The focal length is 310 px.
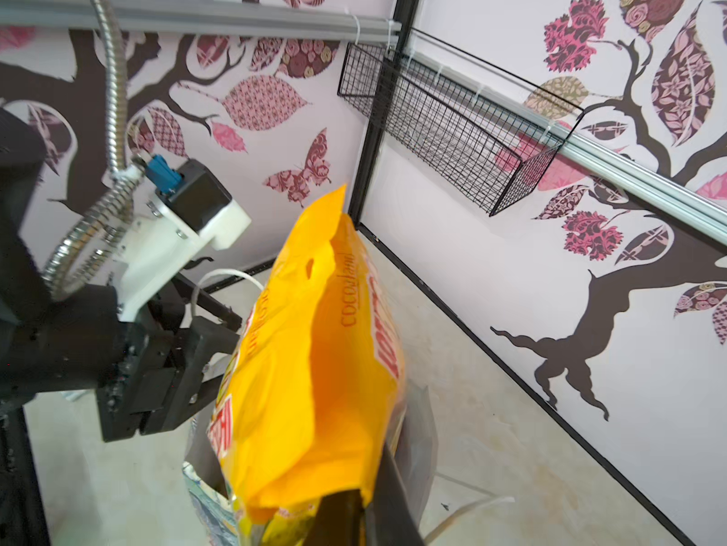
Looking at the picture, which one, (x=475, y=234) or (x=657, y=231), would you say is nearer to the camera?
(x=657, y=231)

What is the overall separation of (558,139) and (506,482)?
53.0cm

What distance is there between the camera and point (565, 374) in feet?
2.088

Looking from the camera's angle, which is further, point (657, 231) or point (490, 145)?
point (490, 145)

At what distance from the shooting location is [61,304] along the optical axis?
159 mm

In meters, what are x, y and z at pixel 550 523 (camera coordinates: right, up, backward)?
(0.298, -0.372, -0.509)

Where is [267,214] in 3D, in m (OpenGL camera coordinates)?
(-0.219, 0.127, -0.689)

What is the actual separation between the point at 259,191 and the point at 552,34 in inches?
22.29

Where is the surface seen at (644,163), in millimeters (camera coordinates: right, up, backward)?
(404, 148, -436)

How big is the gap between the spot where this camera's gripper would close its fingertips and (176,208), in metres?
0.151

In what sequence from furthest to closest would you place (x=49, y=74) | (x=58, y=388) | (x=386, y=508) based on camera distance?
(x=49, y=74)
(x=58, y=388)
(x=386, y=508)

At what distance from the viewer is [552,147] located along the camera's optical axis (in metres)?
0.467

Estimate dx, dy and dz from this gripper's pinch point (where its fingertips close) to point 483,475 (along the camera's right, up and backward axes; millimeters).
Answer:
(203, -270, -434)

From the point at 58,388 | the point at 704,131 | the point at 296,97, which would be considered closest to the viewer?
the point at 58,388

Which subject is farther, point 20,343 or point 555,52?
point 555,52

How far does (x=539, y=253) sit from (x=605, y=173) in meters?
0.183

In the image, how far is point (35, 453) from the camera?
40.9 cm

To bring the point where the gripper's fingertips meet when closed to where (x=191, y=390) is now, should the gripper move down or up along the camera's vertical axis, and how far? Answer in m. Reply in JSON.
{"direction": "down", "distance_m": 0.022}

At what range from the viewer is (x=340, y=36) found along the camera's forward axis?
496 mm

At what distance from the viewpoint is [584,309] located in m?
0.572

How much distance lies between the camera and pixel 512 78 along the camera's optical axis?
19.92 inches

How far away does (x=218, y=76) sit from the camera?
0.446 m

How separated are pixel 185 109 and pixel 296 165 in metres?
0.241

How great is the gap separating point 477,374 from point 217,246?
60.7 cm

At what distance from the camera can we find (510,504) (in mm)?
512

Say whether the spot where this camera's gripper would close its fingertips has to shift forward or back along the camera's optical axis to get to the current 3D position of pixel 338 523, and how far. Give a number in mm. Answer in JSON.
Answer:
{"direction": "back", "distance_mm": 36}
